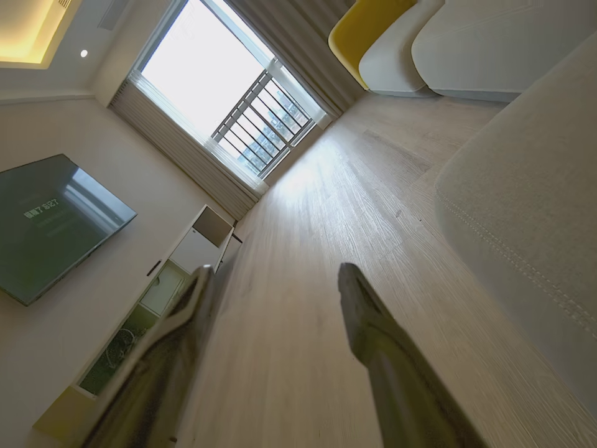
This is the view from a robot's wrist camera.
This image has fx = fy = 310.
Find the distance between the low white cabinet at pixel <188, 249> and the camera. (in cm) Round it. 209 cm
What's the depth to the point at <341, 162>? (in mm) 2161 mm
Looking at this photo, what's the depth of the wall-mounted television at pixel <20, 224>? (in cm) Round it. 157 cm
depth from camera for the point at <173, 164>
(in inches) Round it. 139 in
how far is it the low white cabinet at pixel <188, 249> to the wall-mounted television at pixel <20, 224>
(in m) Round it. 0.95 m
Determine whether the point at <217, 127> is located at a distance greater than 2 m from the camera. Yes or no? yes
